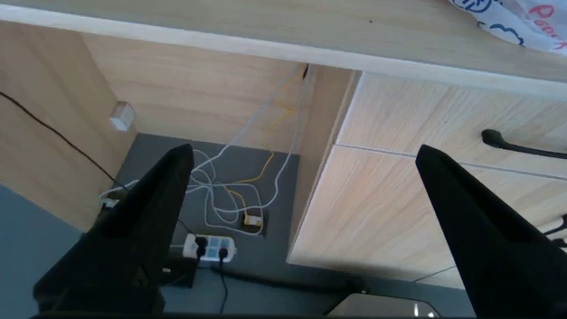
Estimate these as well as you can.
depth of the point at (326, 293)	1.00 m
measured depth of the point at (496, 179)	0.43 m
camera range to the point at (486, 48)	0.30 m
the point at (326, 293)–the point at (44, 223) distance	0.97 m
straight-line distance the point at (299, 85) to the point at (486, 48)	0.65 m
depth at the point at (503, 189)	0.46 m
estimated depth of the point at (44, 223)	1.02 m
